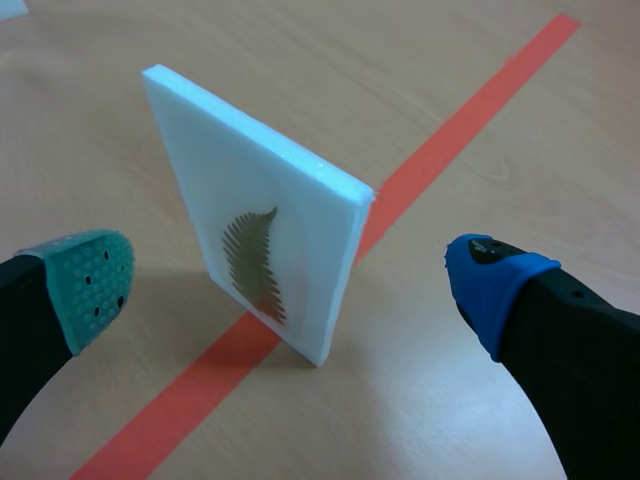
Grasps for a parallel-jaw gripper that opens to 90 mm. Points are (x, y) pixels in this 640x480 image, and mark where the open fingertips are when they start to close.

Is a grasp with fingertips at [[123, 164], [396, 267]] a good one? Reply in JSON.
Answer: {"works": true}

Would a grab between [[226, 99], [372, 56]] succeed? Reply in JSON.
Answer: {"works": false, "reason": "misses"}

